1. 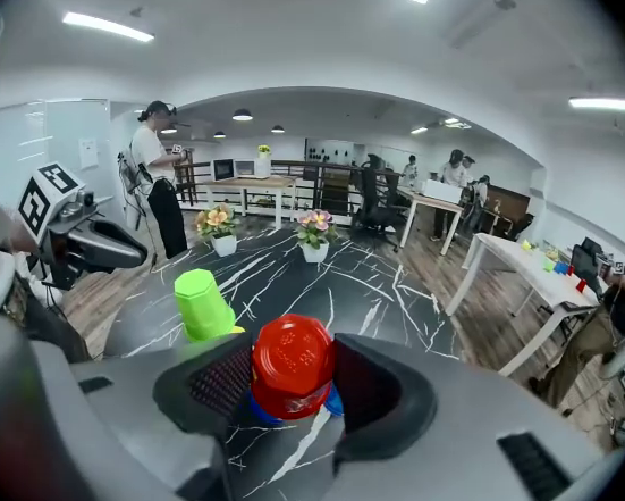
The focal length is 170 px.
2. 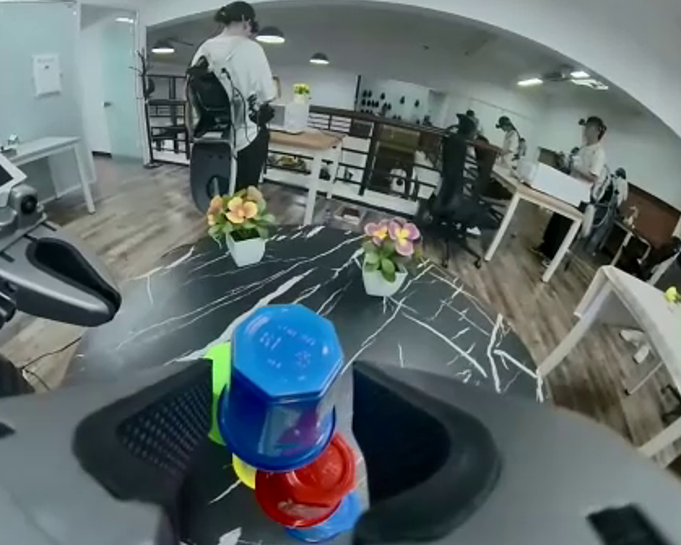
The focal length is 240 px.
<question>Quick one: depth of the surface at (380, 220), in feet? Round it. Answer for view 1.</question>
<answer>About 7 ft.</answer>
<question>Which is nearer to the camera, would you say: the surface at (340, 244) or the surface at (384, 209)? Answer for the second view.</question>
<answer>The surface at (340, 244) is nearer.</answer>
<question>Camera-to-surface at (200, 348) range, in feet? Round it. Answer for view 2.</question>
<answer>Close to 1 ft.</answer>
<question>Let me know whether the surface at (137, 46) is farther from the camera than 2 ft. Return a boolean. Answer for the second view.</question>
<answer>True</answer>
